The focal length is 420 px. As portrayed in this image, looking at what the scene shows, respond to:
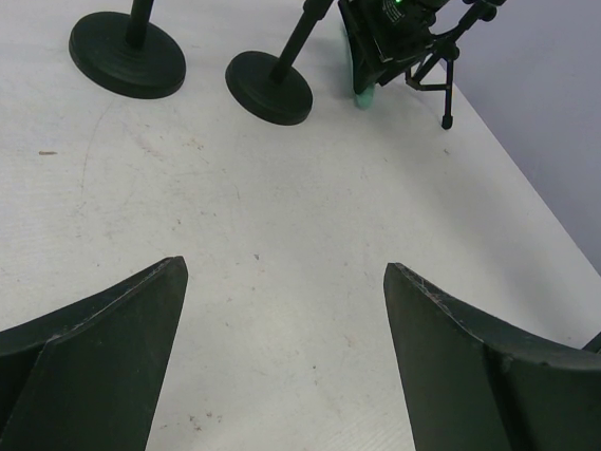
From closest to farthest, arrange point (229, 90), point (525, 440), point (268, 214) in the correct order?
1. point (525, 440)
2. point (268, 214)
3. point (229, 90)

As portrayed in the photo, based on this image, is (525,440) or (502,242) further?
(502,242)

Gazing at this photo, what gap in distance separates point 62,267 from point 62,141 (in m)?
0.113

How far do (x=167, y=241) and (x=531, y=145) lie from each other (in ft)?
2.235

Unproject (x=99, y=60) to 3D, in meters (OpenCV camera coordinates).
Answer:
(-0.184, -0.151, 0.374)

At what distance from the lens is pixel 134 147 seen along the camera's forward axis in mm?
361

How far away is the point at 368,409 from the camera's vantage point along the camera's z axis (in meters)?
0.335

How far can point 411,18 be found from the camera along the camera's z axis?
0.447 metres

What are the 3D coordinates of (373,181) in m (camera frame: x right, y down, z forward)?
(0.088, -0.053, 0.500)

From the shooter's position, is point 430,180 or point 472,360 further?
point 430,180

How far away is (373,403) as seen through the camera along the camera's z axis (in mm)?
340

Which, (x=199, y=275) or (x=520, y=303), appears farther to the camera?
(x=520, y=303)

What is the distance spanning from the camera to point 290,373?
320 mm

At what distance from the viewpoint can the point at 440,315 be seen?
0.307 ft

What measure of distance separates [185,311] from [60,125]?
18.8 cm

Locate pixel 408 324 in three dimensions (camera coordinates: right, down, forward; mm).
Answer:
(30, 28, 117)

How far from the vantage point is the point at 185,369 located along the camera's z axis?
0.933 ft

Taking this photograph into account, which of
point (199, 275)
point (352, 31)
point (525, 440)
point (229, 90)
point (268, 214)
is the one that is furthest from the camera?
point (352, 31)

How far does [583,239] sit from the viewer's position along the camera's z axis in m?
0.702

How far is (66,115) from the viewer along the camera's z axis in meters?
0.344

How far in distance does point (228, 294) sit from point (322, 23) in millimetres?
509

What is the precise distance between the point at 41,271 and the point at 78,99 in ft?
0.547

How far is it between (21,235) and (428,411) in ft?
0.940
